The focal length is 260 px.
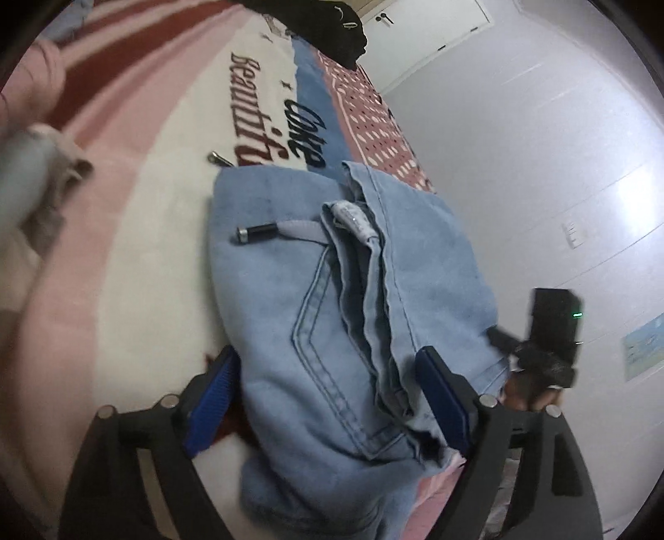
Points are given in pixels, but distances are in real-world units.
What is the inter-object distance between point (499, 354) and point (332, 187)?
21.3 cm

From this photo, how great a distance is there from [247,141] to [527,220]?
1.711 metres

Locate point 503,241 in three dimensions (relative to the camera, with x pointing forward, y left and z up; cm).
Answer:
(136.3, -112.6, 24.5)

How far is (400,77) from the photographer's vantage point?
6.722 ft

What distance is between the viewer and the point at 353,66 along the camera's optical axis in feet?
2.193

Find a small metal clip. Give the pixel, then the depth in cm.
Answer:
[219,159], 16.1 cm

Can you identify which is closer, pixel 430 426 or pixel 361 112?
pixel 430 426

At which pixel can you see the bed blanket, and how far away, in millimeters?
(137, 232), 105 millimeters

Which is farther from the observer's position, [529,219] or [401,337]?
[529,219]

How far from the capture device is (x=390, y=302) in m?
0.128

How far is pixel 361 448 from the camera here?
95 mm

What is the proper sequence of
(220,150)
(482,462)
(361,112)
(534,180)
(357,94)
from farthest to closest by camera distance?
(534,180) > (357,94) > (361,112) > (220,150) > (482,462)

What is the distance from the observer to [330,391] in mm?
102

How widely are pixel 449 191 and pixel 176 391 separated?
2.003m

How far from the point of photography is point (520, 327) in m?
1.226

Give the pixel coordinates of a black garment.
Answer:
(327,25)

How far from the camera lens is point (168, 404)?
0.065m

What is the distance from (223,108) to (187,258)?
16.8 cm

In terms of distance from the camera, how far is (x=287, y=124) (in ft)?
0.808

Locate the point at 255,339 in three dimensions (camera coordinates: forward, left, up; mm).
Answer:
(101, 31, -25)
